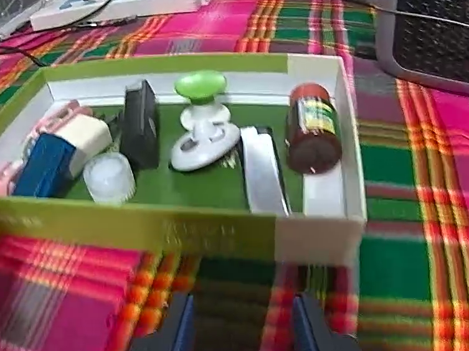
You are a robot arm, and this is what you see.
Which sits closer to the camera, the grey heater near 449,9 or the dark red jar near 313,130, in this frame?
dark red jar

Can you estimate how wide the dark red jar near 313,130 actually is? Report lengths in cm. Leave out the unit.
2.7

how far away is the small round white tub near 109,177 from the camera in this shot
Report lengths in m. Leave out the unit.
0.199

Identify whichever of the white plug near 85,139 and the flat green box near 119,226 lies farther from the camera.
white plug

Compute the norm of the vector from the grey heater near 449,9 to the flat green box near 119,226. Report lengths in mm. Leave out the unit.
265

